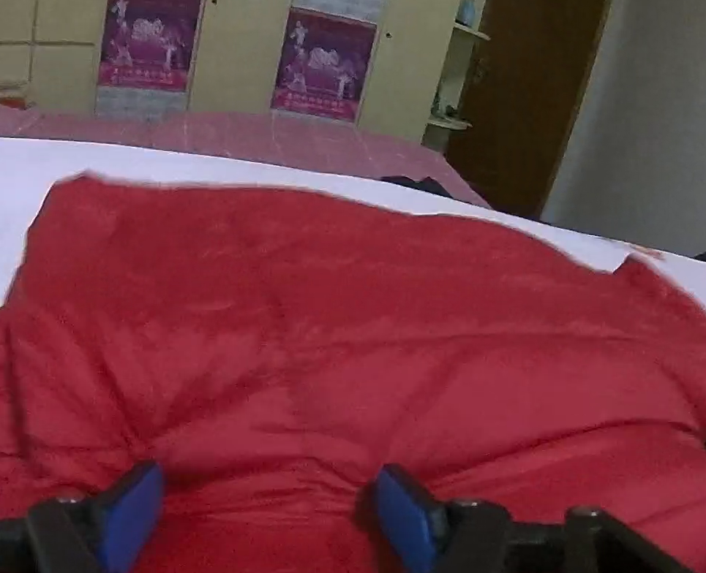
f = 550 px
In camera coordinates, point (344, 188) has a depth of 0.49 metres.
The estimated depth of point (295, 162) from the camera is 1.45 metres.
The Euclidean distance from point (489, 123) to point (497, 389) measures 3.08 metres.
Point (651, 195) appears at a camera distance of 2.61 metres.
